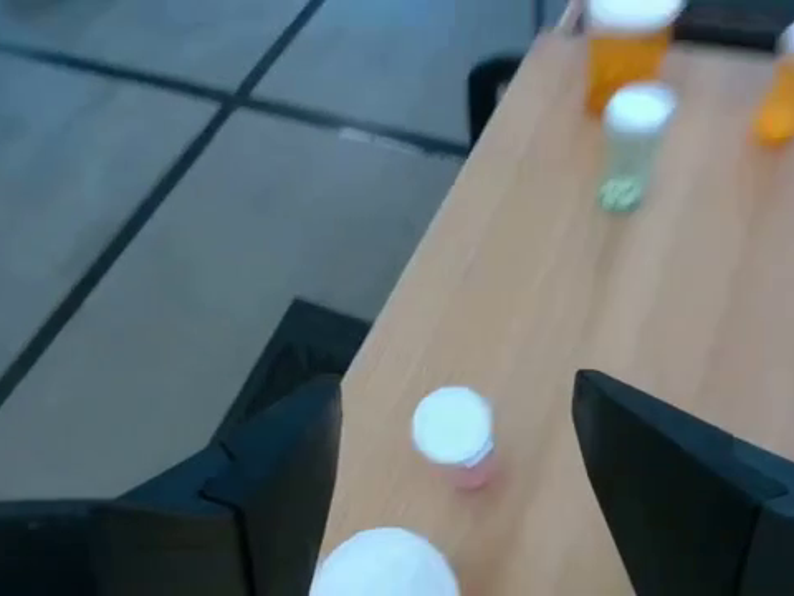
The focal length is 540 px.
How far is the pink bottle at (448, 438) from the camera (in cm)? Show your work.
Real size ~ 2.6 cm
Edge pixels: (414, 438), (492, 438)
Size in pixels = 492 - 414 = 78 px
Distance = focal length * real size / size in pixels = 540 * 2.6 / 78 = 18.0 cm
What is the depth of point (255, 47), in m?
2.07
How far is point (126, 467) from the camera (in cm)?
130.9
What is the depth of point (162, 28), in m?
2.26
